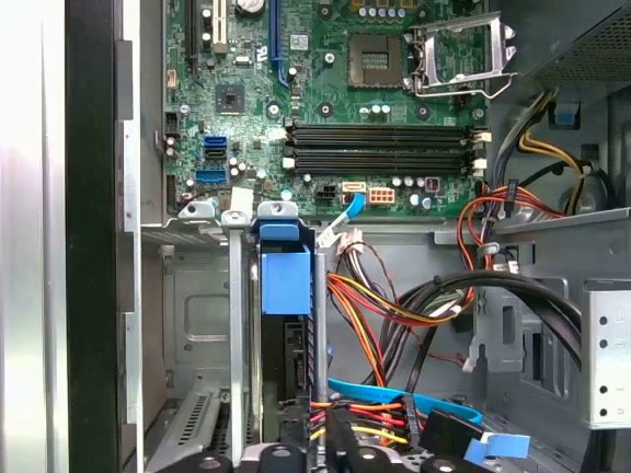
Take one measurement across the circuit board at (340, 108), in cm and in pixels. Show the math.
Actual size ≈ 24.3 cm
Endpoints: (167, 108), (485, 108)
Size in pixels = 485 - 167 = 318 px
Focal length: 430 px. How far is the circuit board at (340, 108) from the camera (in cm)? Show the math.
Distance from the camera = focal length * actual size / size in pixels = 430 * 24.3 / 318 = 32.9 cm
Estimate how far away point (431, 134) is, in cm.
32.5
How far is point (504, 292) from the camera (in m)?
0.290
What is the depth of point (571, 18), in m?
0.253
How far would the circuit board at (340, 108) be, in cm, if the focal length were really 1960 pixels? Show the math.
Distance from the camera = focal length * actual size / size in pixels = 1960 * 24.3 / 318 = 149.8 cm
